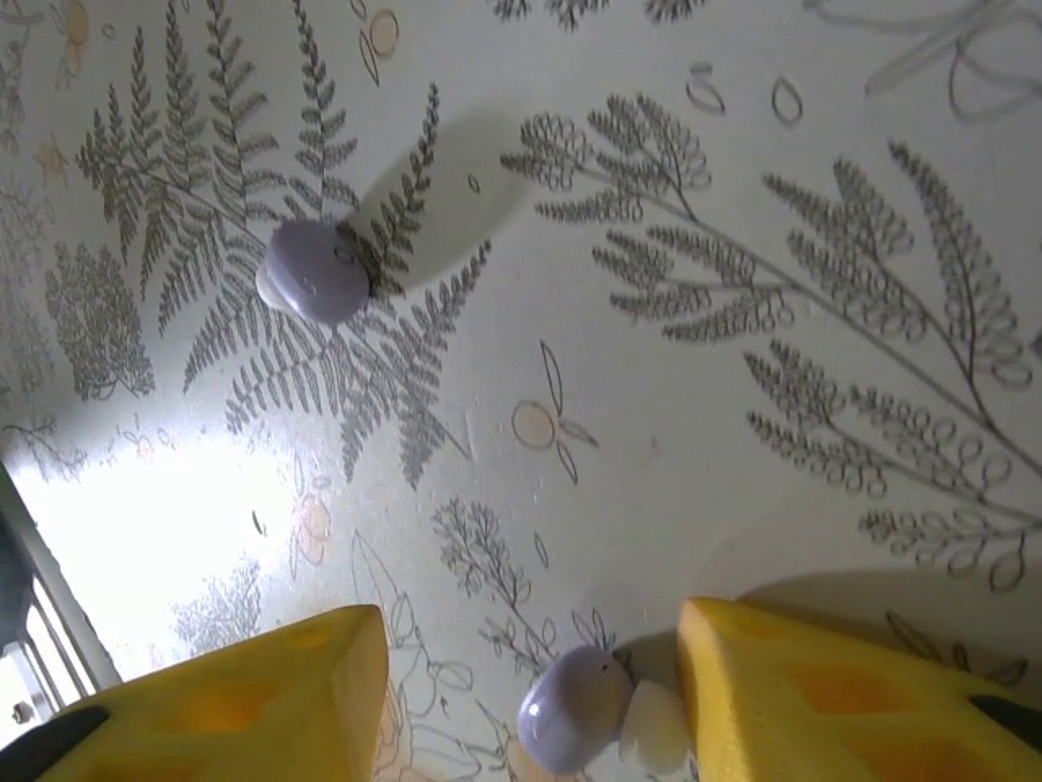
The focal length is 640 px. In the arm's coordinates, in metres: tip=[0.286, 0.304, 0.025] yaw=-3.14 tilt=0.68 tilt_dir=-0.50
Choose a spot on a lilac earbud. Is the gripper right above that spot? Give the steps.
Lilac earbud: pixel (570, 709)
Where the gripper would land: (581, 597)
Gap right in the image ~ 0.004 m
Gap up in the image ~ -0.012 m
Image right, in the arm's axes = (cos(yaw), sin(yaw)) = (cos(-3.14), sin(-3.14)) = (-1.000, -0.002)
Image up, in the arm's axes = (-sin(yaw), cos(yaw)) = (0.002, -1.000)
Move = gap right * image right + gap up * image up = 0.004 * (-1.000, -0.002) + (-0.012) * (0.002, -1.000) = (-0.004, 0.012) m
New position = tip + move = (0.286, 0.304) + (-0.004, 0.012) = (0.282, 0.316) m
Length of the move = sqrt((-0.004)**2 + 0.012**2) = 0.013 m
Lined up (within 0.02 m)? 0.013 < 0.02, so yes
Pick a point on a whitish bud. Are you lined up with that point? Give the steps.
Whitish bud: pixel (652, 729)
Where the gripper would land: (581, 597)
Gap right in the image ~ 0.015 m
Gap up in the image ~ -0.015 m
Image right, in the arm's axes = (cos(yaw), sin(yaw)) = (cos(-3.14), sin(-3.14)) = (-1.000, -0.002)
Image up, in the arm's axes = (-sin(yaw), cos(yaw)) = (0.002, -1.000)
Move = gap right * image right + gap up * image up = 0.015 * (-1.000, -0.002) + (-0.015) * (0.002, -1.000) = (-0.015, 0.015) m
New position = tip + move = (0.286, 0.304) + (-0.015, 0.015) = (0.271, 0.319) m
Length of the move = sqrt((-0.015)**2 + 0.015**2) = 0.021 m
Lined up (within 0.02 m)? 0.021 >= 0.02, so no
